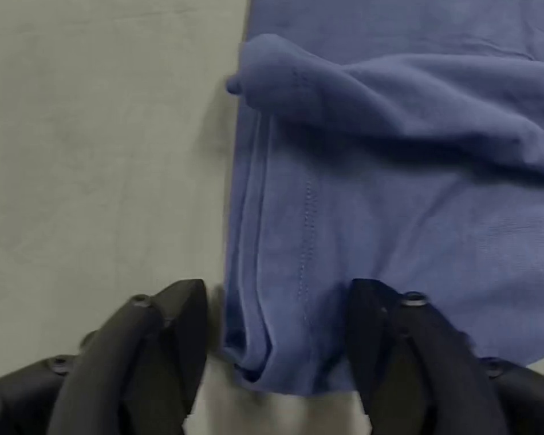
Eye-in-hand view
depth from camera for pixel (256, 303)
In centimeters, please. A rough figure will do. 14
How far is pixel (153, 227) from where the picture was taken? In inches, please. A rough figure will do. 5
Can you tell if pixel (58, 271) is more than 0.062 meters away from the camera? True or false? True
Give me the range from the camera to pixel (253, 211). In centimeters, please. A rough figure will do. 13
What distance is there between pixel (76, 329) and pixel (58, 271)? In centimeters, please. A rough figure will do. 3
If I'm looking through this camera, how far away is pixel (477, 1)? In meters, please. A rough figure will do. 0.18
